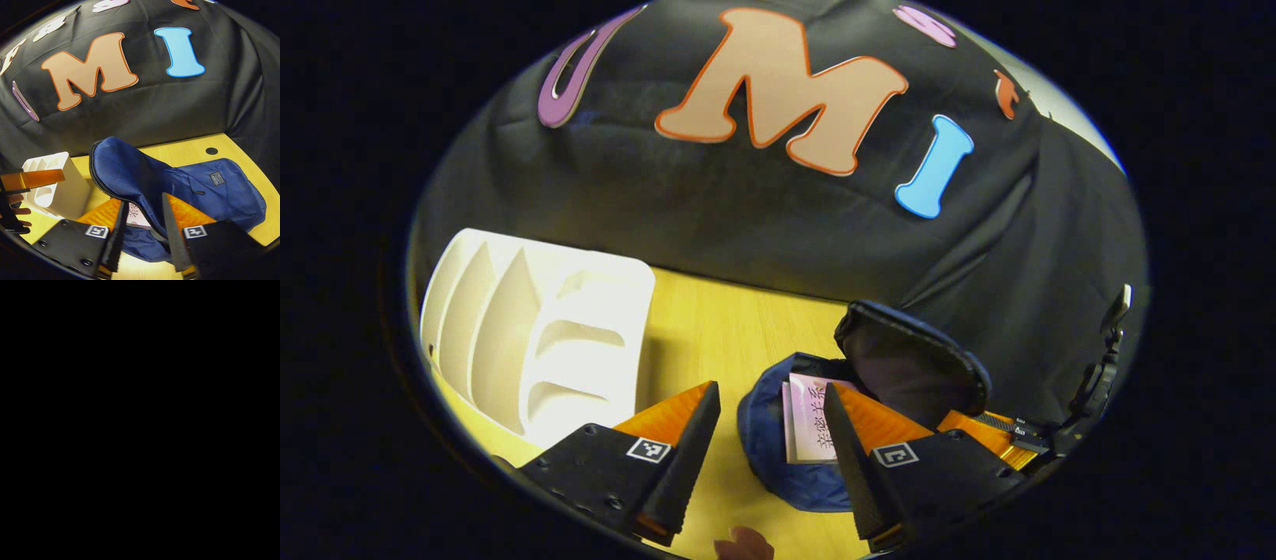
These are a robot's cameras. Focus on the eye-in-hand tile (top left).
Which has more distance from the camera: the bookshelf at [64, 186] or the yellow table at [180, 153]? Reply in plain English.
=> Probably the yellow table.
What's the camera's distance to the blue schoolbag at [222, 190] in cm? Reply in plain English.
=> Roughly 24.4 cm.
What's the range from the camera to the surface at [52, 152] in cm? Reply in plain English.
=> Looks like 60.1 cm.
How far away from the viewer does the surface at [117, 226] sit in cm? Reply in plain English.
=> It's roughly 7.0 cm from the lens.
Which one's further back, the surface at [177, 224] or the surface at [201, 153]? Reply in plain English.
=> Farther: the surface at [201, 153]
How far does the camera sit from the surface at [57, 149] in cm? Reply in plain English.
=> Roughly 59.1 cm from the viewpoint.
